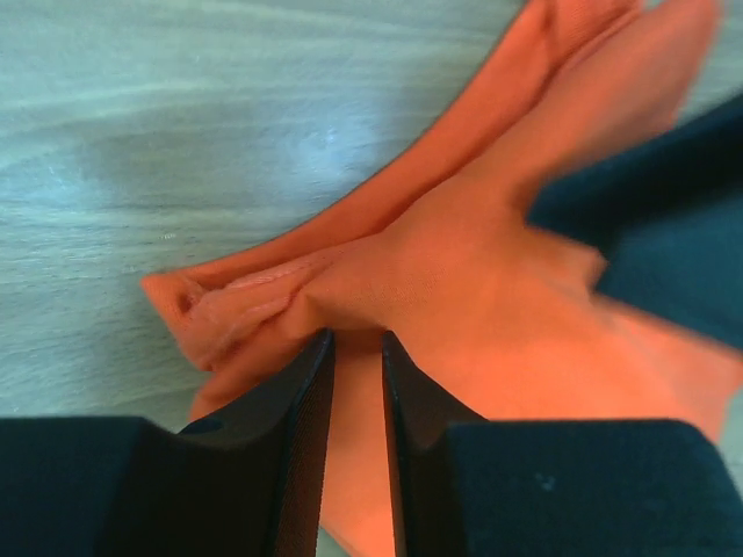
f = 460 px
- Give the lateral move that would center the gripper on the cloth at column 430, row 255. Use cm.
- Should be 2.4 cm right.
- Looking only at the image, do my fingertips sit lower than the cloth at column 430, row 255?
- Yes.
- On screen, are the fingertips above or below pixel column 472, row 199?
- The fingertips appear below pixel column 472, row 199 in the picture.
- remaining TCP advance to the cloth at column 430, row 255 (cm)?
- Looks like 2.0 cm.
